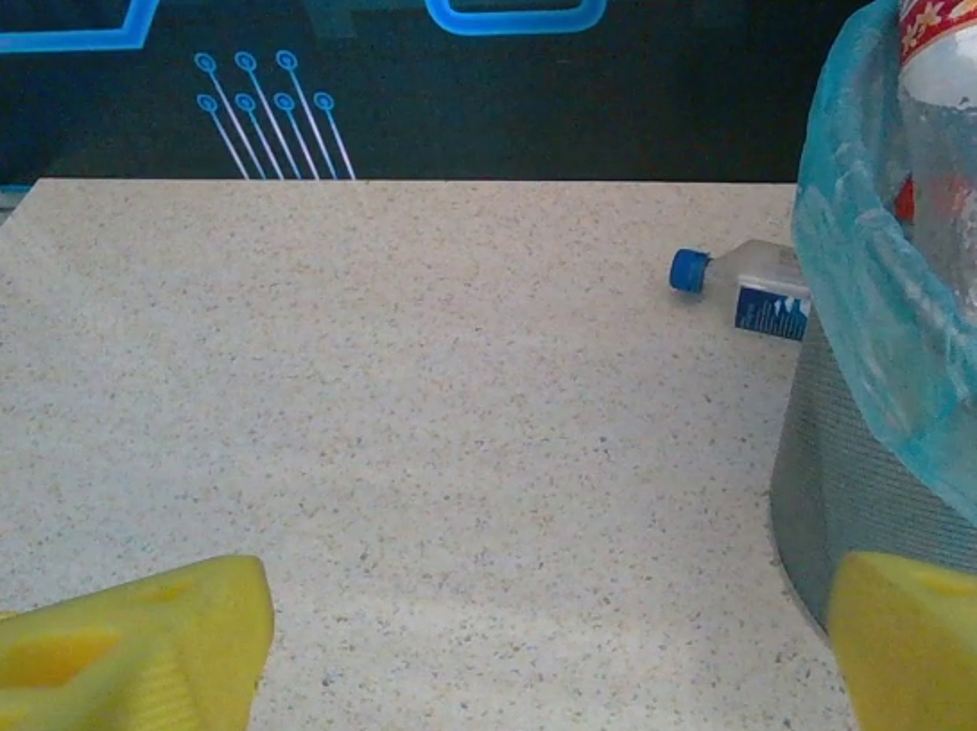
To set a sponge in the opposite half of the image from the blue cap near column 689, row 262, should the robot put it in the left or right half? -> left
Which border of the frame, right or left, lies furthest from the bottle near column 757, row 275? -> left
Would turning the camera to the right make the bottle near column 757, row 275 drift toward the edge of the frame? -> no
